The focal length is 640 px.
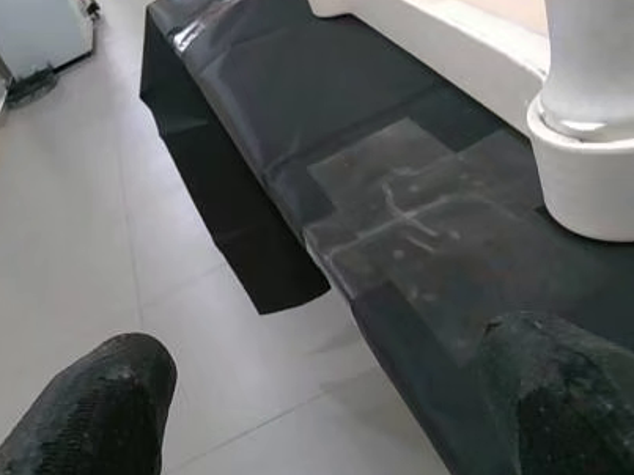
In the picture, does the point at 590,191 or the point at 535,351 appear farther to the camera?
the point at 590,191

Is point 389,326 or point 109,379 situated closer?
point 109,379

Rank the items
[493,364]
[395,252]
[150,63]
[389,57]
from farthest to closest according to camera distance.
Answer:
[150,63] → [389,57] → [395,252] → [493,364]

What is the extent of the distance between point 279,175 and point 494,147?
12.6cm

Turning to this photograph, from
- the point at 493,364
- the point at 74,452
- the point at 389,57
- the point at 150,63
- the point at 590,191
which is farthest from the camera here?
the point at 150,63

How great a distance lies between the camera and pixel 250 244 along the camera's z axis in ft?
2.90

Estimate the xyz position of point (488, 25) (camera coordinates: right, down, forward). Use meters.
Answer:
(0.099, -0.122, 0.381)

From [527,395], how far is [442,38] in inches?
11.31

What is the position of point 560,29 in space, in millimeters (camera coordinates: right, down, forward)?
(78, -67, 211)

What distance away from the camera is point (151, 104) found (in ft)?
2.64

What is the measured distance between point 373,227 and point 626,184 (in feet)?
0.38

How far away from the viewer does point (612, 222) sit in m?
0.23

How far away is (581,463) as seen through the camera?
0.07 meters

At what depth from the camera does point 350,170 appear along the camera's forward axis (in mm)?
350

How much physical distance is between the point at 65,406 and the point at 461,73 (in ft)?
0.99

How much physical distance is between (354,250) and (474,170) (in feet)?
0.22

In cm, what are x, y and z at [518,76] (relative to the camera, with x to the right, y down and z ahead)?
(8.3, -6.7, 27.2)

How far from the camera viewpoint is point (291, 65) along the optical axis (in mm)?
504

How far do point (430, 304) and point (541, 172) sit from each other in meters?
0.07

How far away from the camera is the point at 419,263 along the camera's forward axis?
0.27 m

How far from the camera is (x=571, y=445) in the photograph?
72 mm

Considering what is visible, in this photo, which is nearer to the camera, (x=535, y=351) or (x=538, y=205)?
(x=535, y=351)

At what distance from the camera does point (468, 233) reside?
273 millimetres
